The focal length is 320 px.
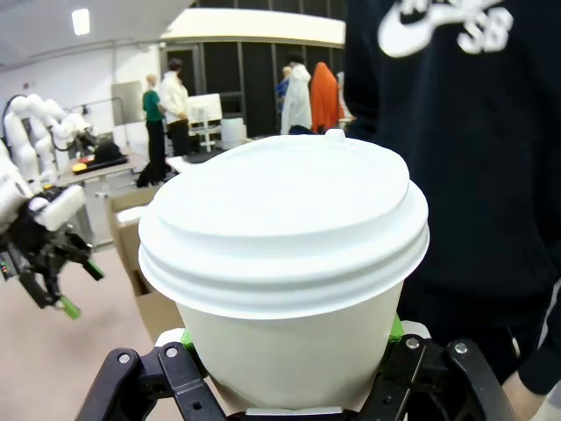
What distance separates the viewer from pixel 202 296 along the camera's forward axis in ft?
0.228

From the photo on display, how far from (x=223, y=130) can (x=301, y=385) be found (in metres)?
4.764

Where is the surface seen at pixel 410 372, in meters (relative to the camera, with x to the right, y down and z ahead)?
(0.039, 0.046, 0.082)

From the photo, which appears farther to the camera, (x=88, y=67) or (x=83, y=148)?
(x=88, y=67)

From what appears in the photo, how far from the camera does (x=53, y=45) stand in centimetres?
379.8

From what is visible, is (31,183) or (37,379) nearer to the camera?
(37,379)

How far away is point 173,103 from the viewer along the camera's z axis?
12.432ft

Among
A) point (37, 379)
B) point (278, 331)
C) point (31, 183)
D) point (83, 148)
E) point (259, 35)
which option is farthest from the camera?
point (259, 35)

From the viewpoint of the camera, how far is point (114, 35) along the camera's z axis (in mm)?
4400

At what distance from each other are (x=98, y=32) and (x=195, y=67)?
6.816 ft

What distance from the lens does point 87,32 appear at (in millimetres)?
3773

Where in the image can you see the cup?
(289, 342)

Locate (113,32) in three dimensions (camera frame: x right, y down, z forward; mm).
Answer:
(-2790, -3093, 4208)

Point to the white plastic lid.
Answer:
[280, 219]

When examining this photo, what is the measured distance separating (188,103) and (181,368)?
4831 millimetres

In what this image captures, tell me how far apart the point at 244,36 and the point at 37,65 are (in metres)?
4.167

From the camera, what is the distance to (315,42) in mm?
6393

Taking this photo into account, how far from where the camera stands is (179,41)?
5358 mm

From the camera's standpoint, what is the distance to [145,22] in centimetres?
411.0
